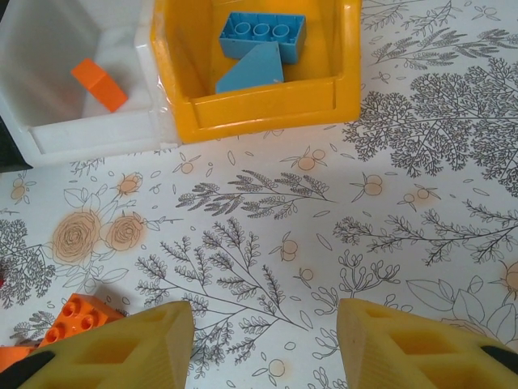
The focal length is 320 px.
In standard image pixel coordinates, would the check x(the blue lego located at (247,28)) < x(the orange lego located at (89,73)) pass?
=> no
Would 'it's to the right of the blue lego located at (247,28)' be a correct hint for locating the orange lego located at (89,73) in this photo?
=> no
